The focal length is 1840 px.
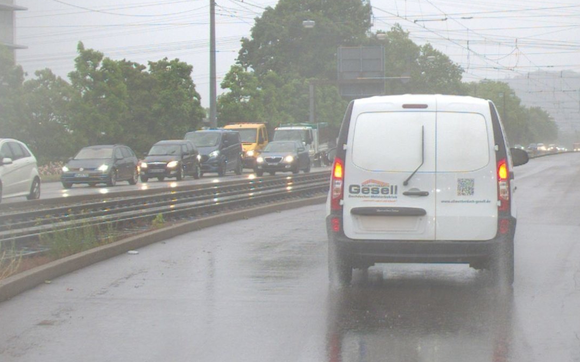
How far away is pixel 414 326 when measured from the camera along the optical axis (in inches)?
637

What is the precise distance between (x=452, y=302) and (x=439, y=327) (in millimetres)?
249

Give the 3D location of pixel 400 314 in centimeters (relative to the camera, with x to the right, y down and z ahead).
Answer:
(98, 118, 1640)

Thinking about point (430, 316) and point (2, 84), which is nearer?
point (430, 316)

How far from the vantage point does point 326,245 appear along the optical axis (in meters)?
16.3

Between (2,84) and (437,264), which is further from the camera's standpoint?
(2,84)

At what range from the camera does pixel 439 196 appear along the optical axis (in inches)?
638

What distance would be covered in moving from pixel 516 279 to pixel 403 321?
1103 millimetres

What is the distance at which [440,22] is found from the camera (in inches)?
637

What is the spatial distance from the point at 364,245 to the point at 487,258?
42.9 inches

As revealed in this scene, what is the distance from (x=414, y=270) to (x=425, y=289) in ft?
0.71

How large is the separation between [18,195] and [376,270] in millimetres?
27698

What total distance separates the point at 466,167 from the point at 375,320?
156 cm

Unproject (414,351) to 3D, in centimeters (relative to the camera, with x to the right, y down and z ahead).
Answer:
(110, 149, 1625)

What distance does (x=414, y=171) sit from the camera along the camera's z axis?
16231mm

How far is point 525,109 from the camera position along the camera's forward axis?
53.2 ft

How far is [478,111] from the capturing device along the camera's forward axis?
1625 cm

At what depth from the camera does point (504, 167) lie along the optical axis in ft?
53.1

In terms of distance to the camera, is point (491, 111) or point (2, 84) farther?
point (2, 84)

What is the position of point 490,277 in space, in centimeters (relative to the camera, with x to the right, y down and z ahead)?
(179, 86, 1649)

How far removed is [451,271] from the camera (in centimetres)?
1626
